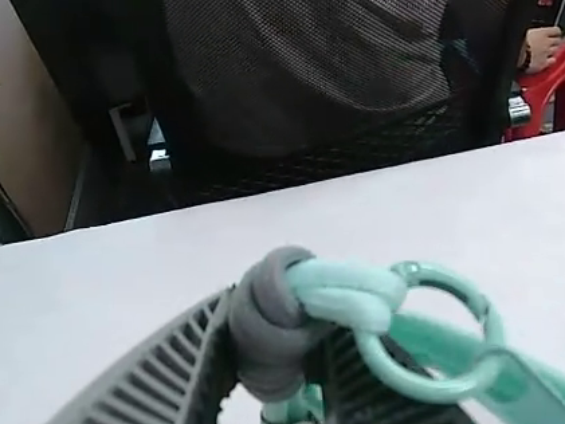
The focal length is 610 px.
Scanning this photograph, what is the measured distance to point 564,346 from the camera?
36.5 centimetres

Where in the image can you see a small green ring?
(439,270)

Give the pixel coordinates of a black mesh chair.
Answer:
(325, 38)

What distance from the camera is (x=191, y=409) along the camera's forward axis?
0.100 meters

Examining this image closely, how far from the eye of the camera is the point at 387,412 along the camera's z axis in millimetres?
99

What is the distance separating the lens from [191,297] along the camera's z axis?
0.436 metres

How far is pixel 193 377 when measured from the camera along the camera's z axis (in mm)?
105
